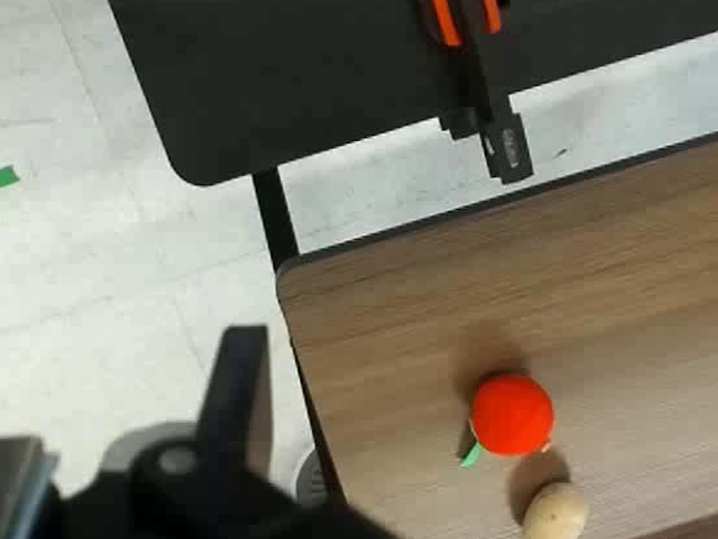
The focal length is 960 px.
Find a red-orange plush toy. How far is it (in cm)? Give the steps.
Location: (515, 403)
Opposite edges: (471, 416), (552, 431)
Size in the image = sqrt((552 - 471)^2 + (431 - 416)^2) = 82 px
Real size: about 5.5 cm
Distance = focal length * real size / size in the image = 960 * 5.5 / 82 = 64.4 cm
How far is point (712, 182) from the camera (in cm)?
61.6
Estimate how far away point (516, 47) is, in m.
0.498
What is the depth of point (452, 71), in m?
0.499
